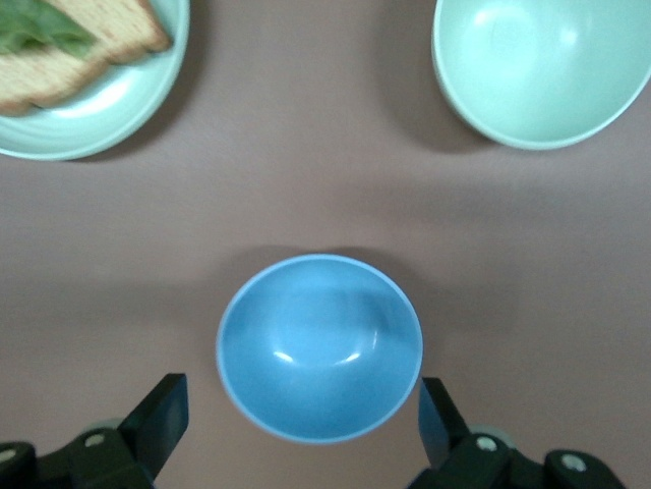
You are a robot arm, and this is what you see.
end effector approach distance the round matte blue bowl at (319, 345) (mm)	144
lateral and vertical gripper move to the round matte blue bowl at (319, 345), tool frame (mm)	right: 3 and down: 27
